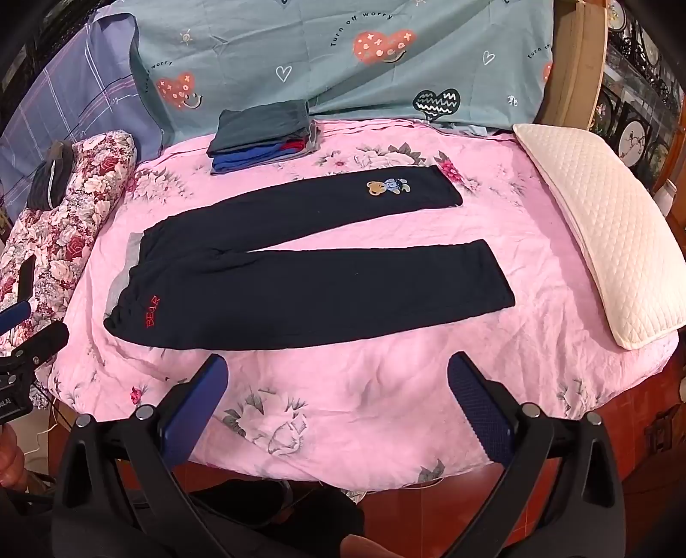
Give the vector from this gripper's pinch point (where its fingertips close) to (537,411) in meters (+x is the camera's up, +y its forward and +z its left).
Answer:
(-0.008, -0.070, -0.065)

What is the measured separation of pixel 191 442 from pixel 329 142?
2.109 ft

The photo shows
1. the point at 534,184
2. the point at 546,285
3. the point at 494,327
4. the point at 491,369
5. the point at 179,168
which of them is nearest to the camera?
the point at 491,369

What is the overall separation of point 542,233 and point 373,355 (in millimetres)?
447

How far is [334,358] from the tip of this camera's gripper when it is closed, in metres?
0.176

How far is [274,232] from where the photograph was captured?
41.9cm

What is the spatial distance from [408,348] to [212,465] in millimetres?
271

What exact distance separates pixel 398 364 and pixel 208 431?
23.5cm

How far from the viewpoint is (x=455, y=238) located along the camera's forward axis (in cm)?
41.1

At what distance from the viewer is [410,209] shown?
0.448m

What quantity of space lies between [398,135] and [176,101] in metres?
0.661

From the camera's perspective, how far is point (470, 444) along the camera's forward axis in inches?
8.44

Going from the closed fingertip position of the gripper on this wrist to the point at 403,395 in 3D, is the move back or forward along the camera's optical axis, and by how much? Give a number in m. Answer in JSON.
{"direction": "forward", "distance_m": 0.130}

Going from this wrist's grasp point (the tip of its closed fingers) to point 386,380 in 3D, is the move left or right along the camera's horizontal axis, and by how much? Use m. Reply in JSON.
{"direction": "right", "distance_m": 0.053}

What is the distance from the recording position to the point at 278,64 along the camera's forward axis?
0.500m

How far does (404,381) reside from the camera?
0.885 feet

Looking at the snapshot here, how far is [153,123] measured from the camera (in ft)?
1.817

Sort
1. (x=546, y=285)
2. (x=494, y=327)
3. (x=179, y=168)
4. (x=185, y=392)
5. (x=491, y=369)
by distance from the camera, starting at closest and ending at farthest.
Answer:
(x=185, y=392)
(x=491, y=369)
(x=494, y=327)
(x=546, y=285)
(x=179, y=168)

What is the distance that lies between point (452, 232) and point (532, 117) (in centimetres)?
64.7

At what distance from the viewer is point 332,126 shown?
61.2cm

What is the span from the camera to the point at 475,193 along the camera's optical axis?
1.591 ft

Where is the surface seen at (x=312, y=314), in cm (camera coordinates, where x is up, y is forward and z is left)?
(-4.8, 32.7, 3.2)

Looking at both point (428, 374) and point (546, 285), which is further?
point (546, 285)

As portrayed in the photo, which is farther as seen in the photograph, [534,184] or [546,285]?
[534,184]

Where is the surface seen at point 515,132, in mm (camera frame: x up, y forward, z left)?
(446, 588, -548)

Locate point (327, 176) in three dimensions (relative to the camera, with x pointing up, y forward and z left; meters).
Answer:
(0.200, 0.503, 0.022)

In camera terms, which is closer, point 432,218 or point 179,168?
point 432,218
